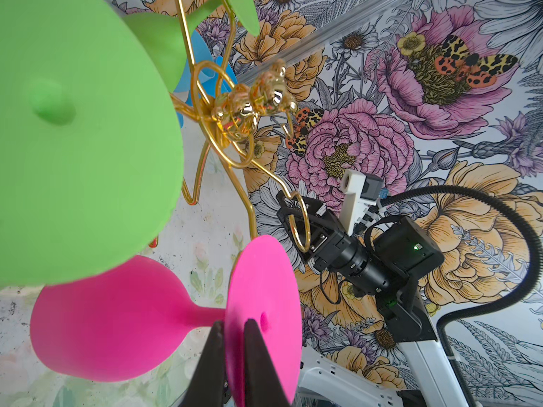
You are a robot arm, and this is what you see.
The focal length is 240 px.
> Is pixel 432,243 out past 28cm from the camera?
yes
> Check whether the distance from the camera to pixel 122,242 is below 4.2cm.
no
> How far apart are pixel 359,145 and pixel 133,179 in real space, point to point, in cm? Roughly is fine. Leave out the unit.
79
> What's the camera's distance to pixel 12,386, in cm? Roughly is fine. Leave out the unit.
22
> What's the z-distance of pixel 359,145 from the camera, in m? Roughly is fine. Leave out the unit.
0.78
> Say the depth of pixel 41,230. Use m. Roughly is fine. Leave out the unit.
0.04
